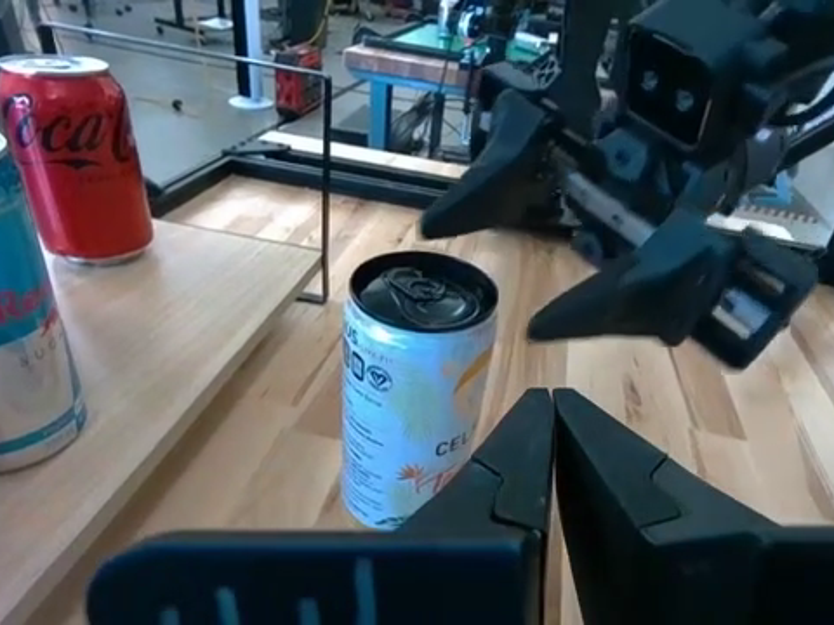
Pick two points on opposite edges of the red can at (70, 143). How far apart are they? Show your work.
Physical size: about 12.6 cm
Endpoints: (51, 55), (97, 262)
Size in pixels = sqrt((97 - 51)^2 + (262 - 55)^2) = 212 px
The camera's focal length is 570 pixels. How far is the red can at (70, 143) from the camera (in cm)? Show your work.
Depth = focal length * physical size / size in pixels = 570 * 12.6 / 212 = 33.9 cm
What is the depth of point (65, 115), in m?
0.327
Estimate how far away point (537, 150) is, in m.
0.262
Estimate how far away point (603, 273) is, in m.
0.214
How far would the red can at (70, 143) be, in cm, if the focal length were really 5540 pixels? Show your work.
Depth = focal length * physical size / size in pixels = 5540 * 12.6 / 212 = 329.3 cm
